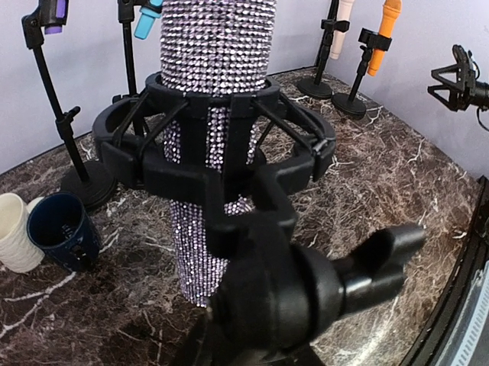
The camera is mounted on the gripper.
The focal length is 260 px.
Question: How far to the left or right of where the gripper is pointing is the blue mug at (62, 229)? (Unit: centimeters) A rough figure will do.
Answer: 27 left

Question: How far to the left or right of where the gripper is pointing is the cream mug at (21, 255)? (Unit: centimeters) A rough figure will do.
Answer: 31 left

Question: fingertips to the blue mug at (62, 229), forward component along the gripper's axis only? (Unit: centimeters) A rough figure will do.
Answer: 21

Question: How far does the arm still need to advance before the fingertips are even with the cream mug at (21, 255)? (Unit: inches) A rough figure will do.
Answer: 6

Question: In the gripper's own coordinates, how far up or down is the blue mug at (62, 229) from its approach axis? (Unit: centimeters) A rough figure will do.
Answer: 11 down

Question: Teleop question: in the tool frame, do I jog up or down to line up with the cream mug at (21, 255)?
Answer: down

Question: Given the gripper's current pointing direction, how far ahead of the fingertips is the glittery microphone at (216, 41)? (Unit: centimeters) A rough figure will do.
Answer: 3

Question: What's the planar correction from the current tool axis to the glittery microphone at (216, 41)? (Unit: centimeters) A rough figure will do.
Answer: 1 left; 10 up

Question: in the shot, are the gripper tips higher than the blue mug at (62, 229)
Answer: no

